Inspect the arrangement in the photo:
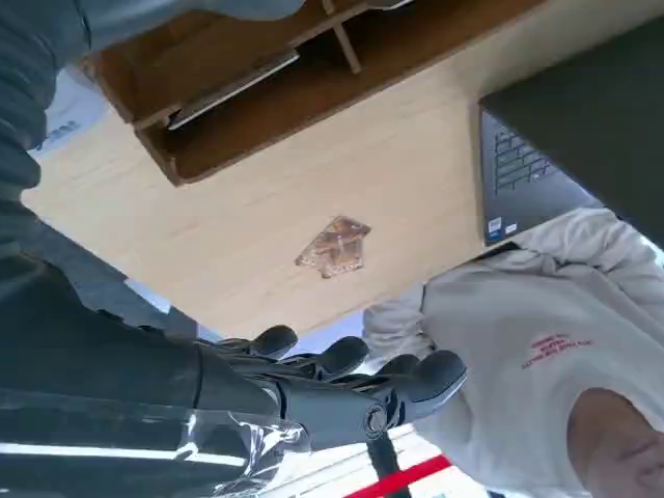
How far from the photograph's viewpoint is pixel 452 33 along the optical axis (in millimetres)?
201

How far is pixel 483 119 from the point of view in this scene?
16.49 inches

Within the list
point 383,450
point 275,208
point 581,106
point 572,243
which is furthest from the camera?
point 383,450

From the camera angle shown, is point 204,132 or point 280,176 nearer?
point 204,132

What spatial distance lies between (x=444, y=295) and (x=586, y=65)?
1.943 feet

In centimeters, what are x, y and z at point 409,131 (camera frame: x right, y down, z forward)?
(7.3, -11.0, 42.0)

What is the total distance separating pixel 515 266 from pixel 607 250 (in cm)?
17.5

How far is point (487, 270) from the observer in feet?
2.99

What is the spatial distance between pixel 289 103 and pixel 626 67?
30.7 cm

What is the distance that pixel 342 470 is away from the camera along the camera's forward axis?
3.82 metres

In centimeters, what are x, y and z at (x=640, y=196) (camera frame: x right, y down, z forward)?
(18.4, -3.1, 26.2)

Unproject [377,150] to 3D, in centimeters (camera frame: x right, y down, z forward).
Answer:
(4.3, -9.4, 43.0)

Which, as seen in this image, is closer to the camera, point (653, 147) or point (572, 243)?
point (653, 147)

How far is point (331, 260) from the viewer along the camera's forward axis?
1.806 ft

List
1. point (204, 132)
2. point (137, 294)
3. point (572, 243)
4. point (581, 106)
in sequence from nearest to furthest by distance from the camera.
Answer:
1. point (204, 132)
2. point (581, 106)
3. point (572, 243)
4. point (137, 294)

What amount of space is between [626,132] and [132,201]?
387 millimetres

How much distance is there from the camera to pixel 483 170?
47.9 cm

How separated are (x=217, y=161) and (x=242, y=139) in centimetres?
1.5

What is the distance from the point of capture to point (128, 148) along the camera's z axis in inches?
13.79

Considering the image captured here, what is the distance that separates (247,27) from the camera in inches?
8.31

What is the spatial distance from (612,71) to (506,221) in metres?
0.24

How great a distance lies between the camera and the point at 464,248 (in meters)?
0.62

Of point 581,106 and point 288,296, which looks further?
point 288,296
